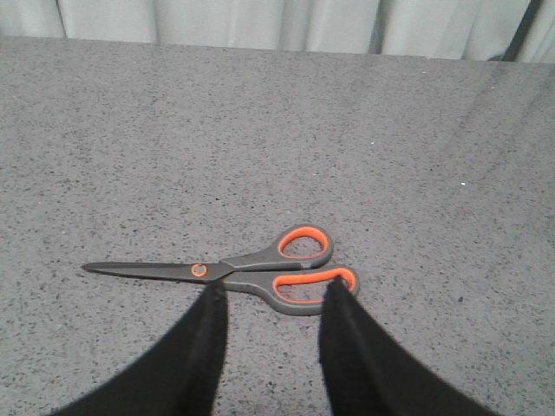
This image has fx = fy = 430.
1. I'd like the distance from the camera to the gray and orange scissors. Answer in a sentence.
In this image, the depth of the gray and orange scissors is roughly 31.4 cm.
